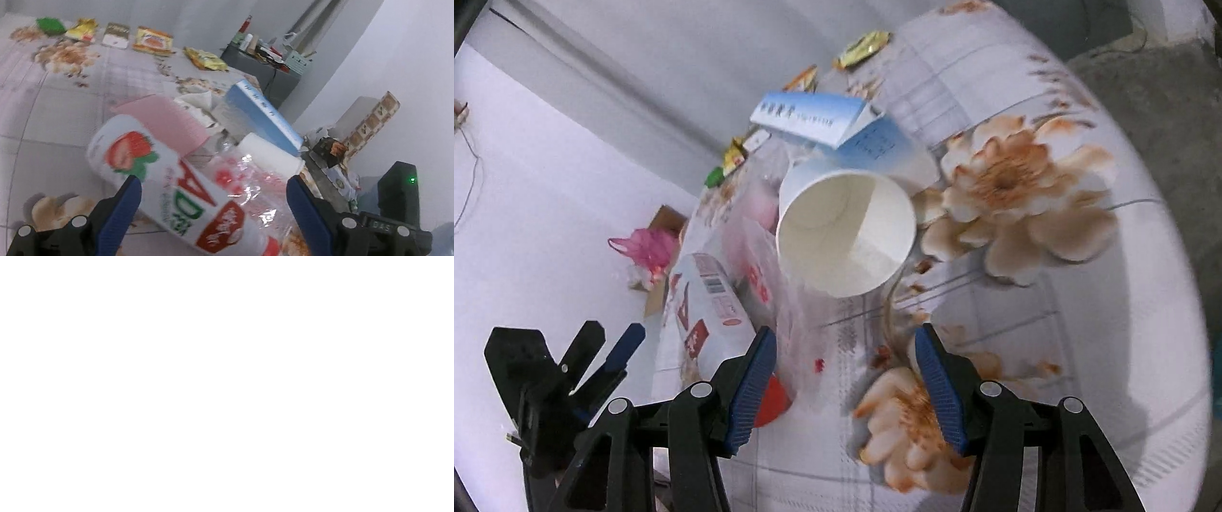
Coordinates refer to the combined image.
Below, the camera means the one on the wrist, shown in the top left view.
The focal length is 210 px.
Which is farther out, the grey cabinet @ (263, 68) or the pink packet @ (170, 120)? -> grey cabinet
What is the direct line distance between the white paper cup @ (270, 154) and the pink packet @ (170, 120), in cm? -> 13.1
what length is the white paper cup @ (270, 154)
(Unit: cm) -> 8.4
